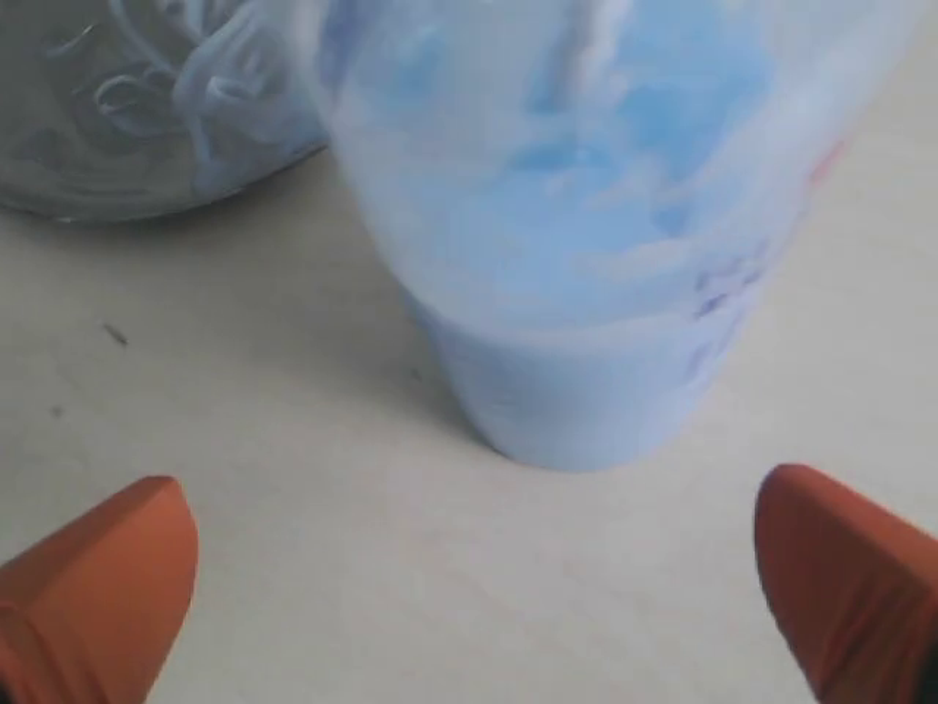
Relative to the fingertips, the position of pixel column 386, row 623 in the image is lower.
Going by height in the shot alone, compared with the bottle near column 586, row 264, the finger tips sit lower.
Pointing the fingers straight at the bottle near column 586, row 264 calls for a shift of 1.5 centimetres to the right and 4.6 centimetres up.
